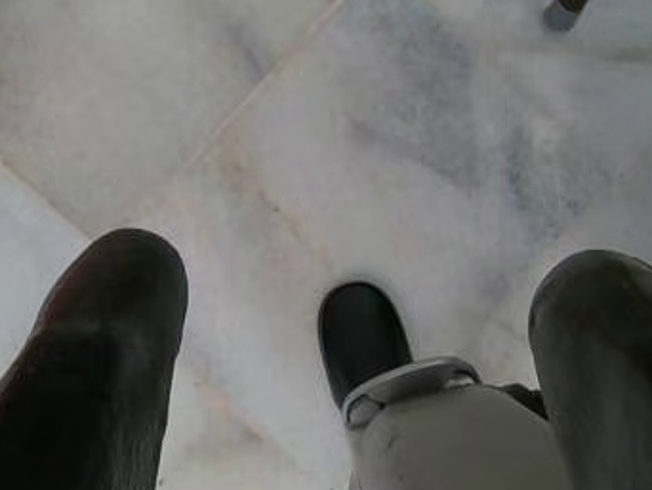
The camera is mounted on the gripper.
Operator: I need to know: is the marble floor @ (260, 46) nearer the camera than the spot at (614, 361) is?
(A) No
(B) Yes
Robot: A
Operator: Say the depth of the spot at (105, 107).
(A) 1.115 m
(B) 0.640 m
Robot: B
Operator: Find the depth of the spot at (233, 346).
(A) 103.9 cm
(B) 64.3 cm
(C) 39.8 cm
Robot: B
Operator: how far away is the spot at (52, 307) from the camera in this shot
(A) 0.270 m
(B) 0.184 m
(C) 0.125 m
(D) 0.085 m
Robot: D
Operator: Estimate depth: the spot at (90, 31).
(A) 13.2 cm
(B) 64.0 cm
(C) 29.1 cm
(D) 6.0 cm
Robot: B
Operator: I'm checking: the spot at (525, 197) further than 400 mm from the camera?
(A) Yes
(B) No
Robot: A
